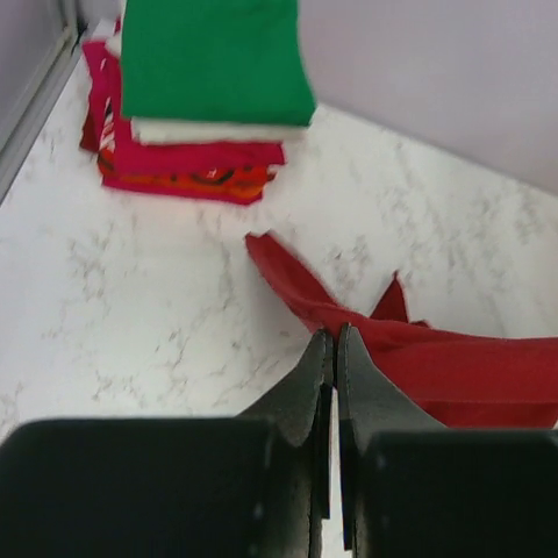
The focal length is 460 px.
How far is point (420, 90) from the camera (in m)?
0.70
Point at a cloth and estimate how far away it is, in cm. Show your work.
Position in the image: (204, 61)
Endpoints: (121, 63), (301, 63)
Apparent size = 301 - 121 = 180 px
Real size ≈ 18.0 cm
Distance = focal length · real size / apparent size = 460 · 18.0 / 180 = 46.0 cm
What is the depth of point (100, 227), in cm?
53.8
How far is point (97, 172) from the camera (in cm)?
55.9
